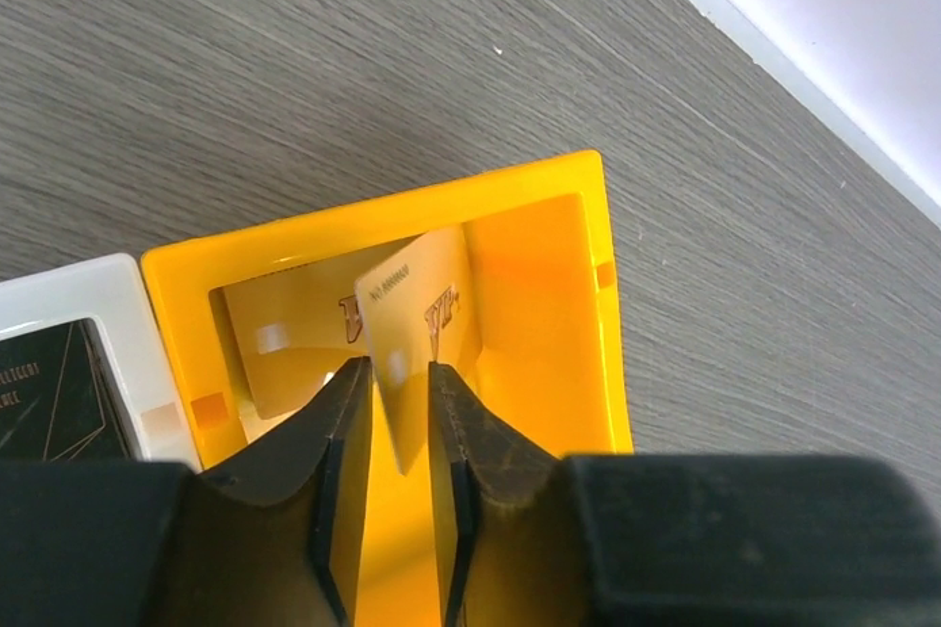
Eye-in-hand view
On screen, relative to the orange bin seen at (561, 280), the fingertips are lower.
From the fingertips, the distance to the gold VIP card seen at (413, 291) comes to 2.3 centimeters.
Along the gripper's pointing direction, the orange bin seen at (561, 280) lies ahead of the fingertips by 3.7 centimeters.
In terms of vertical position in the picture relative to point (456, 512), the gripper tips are further up.
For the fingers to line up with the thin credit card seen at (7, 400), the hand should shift 10.6 centimeters to the left.
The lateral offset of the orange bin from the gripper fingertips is 5.0 centimeters to the right.
